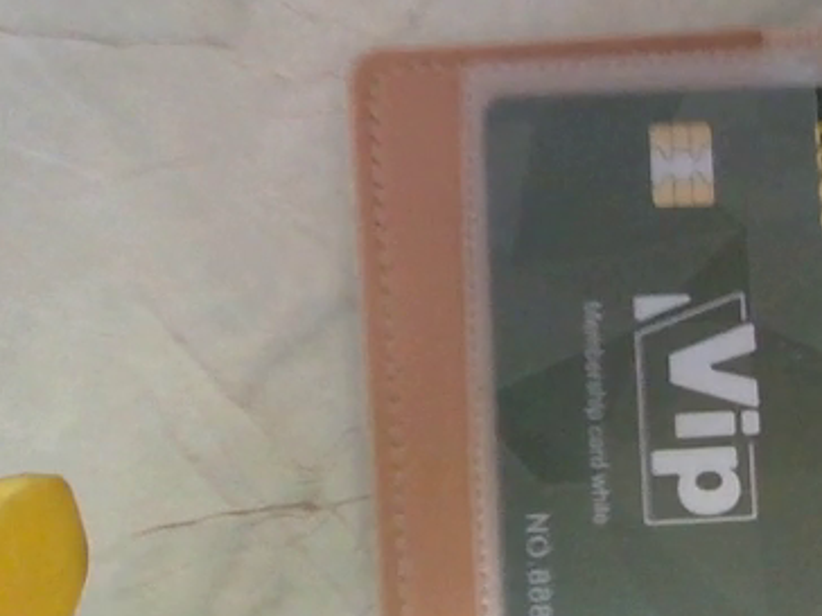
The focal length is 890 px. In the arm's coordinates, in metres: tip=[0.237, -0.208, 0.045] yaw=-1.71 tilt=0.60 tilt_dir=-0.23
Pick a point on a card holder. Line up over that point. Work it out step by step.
Card holder: at (403, 393)
Where the gripper would land: (514, 480)
Offset right in the picture ≈ -0.016 m
Offset up in the picture ≈ 0.011 m
Picture right, in the arm's axes = (cos(yaw), sin(yaw)) = (cos(-1.71), sin(-1.71)) = (-0.139, -0.990)
Picture up, in the arm's axes = (-sin(yaw), cos(yaw)) = (0.990, -0.139)
Move = offset right * picture right + offset up * picture up = -0.016 * (-0.139, -0.990) + 0.011 * (0.990, -0.139) = (0.013, 0.014) m
New position = tip + move = (0.237, -0.208) + (0.013, 0.014) = (0.250, -0.194) m
Distance to move = sqrt(0.013^2 + 0.014^2) = 0.019 m
Already lined up (within 0.02 m)? 0.019 < 0.02, so yes
